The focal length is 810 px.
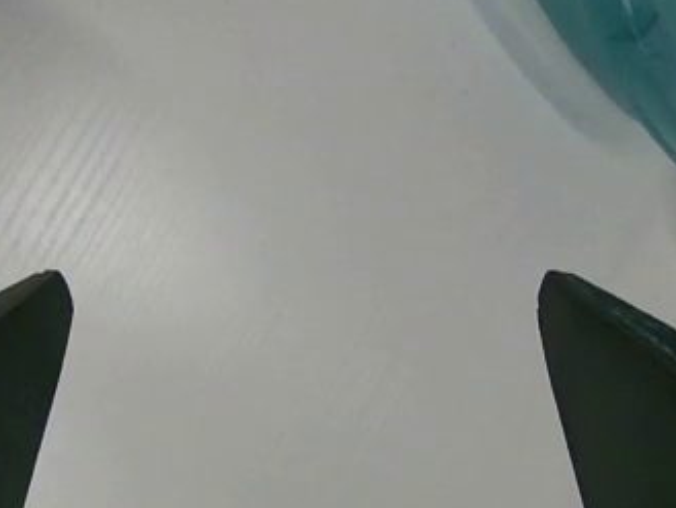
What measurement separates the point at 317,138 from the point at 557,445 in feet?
0.842

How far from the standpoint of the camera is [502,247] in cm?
41.7

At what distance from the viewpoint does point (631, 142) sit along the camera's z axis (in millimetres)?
455

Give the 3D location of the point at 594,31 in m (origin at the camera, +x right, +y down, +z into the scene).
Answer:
(0.103, -0.089, 0.320)

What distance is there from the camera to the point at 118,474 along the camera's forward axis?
326mm

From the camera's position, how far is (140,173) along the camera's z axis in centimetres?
29.8

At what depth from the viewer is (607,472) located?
0.395 feet

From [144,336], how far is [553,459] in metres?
0.277

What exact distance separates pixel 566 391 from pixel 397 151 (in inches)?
9.27

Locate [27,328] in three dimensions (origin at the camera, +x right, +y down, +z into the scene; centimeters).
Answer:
(-5.0, 1.2, 12.9)

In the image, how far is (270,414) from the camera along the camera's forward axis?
361mm

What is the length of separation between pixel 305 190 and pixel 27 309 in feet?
0.717

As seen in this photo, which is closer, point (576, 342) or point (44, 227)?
point (576, 342)

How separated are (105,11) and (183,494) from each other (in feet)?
0.658

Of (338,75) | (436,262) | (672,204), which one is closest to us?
(338,75)

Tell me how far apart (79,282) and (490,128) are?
0.207 m

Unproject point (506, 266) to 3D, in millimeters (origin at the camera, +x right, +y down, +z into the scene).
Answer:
(87, 6, 422)

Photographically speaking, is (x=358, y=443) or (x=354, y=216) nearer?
(x=354, y=216)

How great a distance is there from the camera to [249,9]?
0.306 meters

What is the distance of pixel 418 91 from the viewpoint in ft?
1.186

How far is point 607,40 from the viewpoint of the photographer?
1.041 ft

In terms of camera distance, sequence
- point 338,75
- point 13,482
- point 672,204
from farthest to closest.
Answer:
point 672,204, point 338,75, point 13,482

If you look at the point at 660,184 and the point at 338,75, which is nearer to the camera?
the point at 338,75
